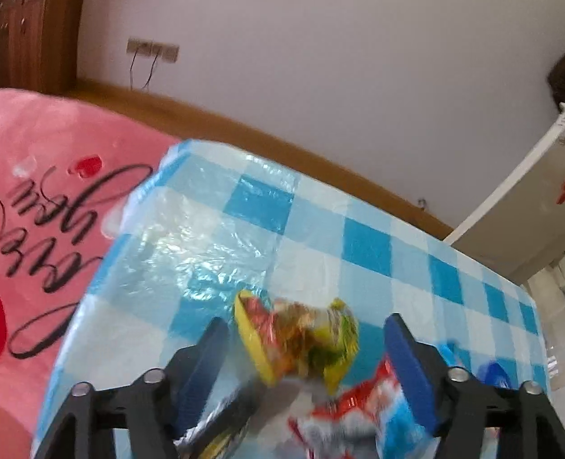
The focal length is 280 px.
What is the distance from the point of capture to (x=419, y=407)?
6.4 centimetres

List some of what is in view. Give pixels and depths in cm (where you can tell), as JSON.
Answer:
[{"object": "long dark wrapper", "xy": [216, 433], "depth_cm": 12.0}, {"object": "pink blanket", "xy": [18, 244]}, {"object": "red-and-white wrapper", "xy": [347, 442], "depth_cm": 12.5}, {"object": "blue-checked tablecloth", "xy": [356, 244], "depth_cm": 26.4}]

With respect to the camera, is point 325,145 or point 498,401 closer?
point 498,401

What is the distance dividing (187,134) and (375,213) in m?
1.260

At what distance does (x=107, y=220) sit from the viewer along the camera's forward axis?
0.305 metres

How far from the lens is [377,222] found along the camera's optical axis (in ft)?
0.979

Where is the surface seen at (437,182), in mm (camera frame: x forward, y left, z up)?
(1271, -802, 262)

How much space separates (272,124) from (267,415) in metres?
1.326

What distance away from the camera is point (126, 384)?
5.08 inches

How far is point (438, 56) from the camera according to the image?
2.772 feet

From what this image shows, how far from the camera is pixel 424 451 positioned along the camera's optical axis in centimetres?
11.0

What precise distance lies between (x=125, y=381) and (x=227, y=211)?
158mm

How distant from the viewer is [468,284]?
29.1cm

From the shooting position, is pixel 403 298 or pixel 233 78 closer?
pixel 403 298

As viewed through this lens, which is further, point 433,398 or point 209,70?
point 209,70

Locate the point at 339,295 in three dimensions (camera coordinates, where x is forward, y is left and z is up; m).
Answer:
(0.221, -0.047, -0.055)

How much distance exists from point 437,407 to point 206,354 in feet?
0.243

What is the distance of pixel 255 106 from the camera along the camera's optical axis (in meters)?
1.257
